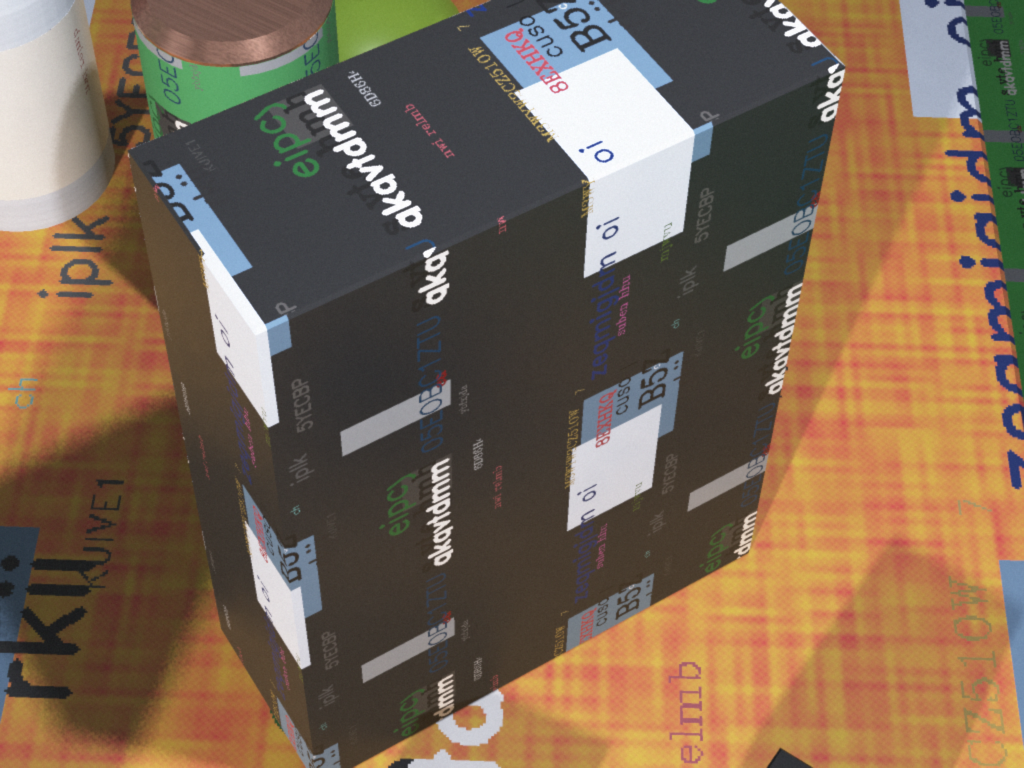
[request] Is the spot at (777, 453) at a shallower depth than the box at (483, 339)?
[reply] No
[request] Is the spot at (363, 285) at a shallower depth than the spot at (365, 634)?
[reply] Yes
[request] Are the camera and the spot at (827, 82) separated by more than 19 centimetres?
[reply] Yes
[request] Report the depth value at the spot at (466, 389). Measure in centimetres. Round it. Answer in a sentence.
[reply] The camera's distance to the spot at (466, 389) comes out to 44 centimetres.
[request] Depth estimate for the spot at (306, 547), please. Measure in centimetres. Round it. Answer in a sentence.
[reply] From the lens, the spot at (306, 547) is about 45 centimetres away.
